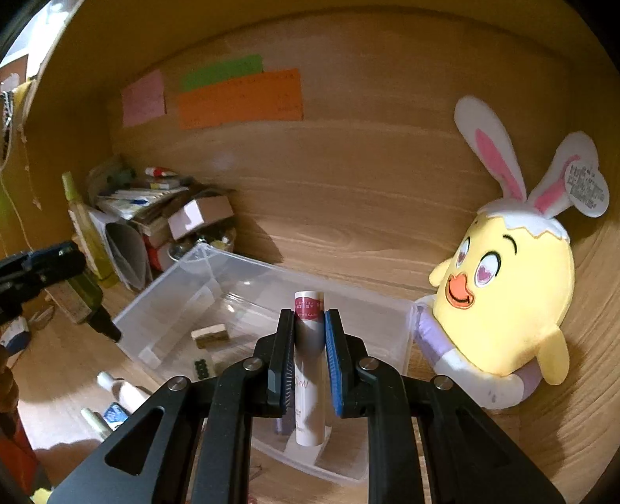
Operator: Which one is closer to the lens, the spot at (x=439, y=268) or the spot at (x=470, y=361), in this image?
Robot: the spot at (x=470, y=361)
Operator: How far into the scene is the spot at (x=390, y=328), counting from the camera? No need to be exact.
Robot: 10 in
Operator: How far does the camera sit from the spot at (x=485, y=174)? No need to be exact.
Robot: 8 in
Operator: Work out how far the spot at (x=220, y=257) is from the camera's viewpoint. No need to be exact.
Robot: 11 in
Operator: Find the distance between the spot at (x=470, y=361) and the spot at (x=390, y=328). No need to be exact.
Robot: 5 in
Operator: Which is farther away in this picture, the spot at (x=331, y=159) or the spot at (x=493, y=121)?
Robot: the spot at (x=331, y=159)
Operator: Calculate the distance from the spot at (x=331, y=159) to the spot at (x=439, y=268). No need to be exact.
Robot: 7 in
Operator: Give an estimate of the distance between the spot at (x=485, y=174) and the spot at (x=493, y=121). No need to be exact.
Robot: 3 in
